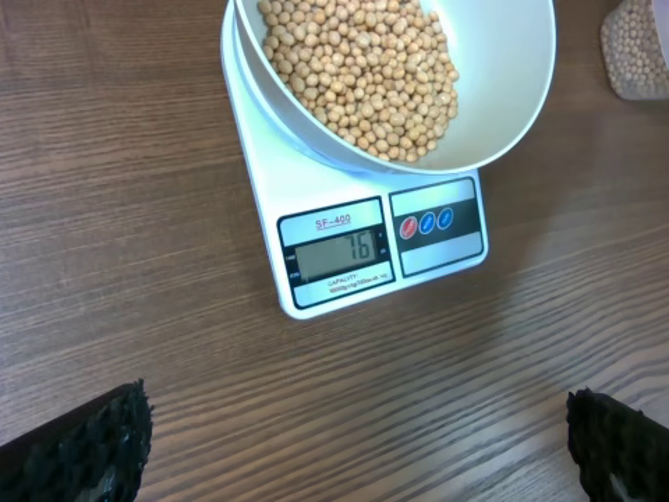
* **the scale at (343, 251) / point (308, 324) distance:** 5 cm
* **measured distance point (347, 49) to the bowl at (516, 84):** 9 cm
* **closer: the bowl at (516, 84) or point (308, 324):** The bowl at (516, 84)
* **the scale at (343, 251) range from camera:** 27 cm
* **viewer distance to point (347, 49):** 24 cm
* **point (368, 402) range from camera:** 29 cm
